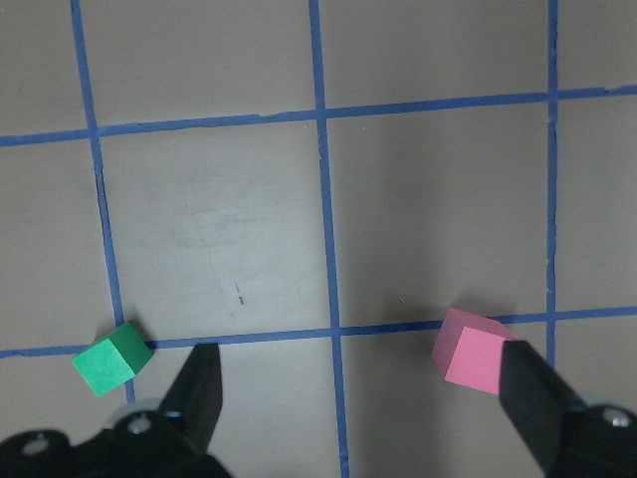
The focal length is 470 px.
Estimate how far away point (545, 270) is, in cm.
50.6
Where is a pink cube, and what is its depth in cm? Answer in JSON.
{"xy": [468, 349], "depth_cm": 45.6}
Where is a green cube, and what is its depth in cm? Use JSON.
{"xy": [120, 354], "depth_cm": 47.1}
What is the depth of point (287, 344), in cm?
52.0
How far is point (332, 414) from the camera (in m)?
0.533
